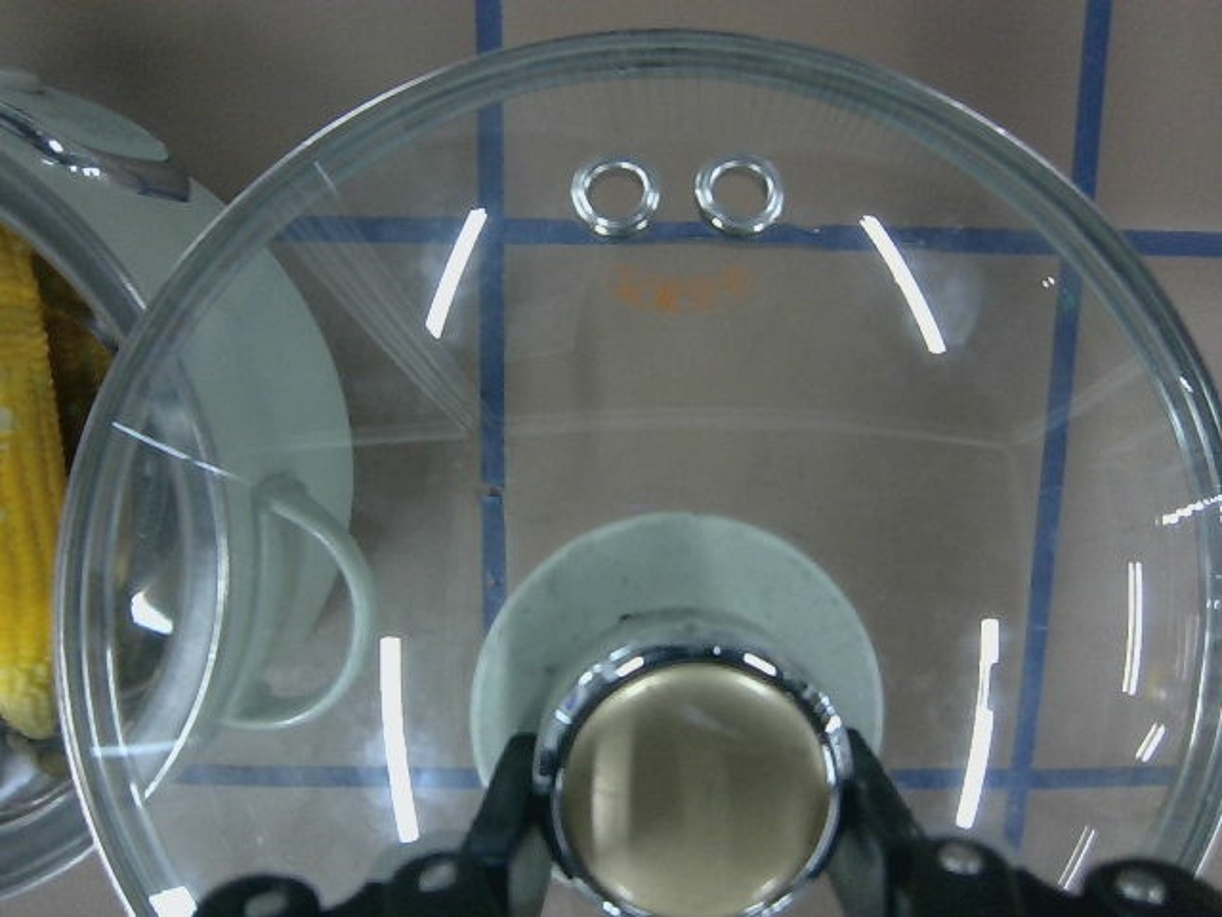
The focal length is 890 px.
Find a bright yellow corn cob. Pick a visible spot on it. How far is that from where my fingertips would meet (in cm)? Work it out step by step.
Where the fingertips would meet: at (680, 778), depth ≈ 16.0 cm
Bright yellow corn cob: at (31, 453), depth ≈ 28.5 cm
Forward = object depth - fingertip depth = 28.5 - 16.0 = 12.5 cm
Right of the fingertips ≈ -20.0 cm
Down from the fingertips ≈ -5.9 cm
Straight-line distance = √(forward² + right² + down²) = √(12.5² + (-20.0)² + (-5.9)²) = 24.3 cm
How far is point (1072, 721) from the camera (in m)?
0.400
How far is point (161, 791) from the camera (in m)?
0.189
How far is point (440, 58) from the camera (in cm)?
34.1
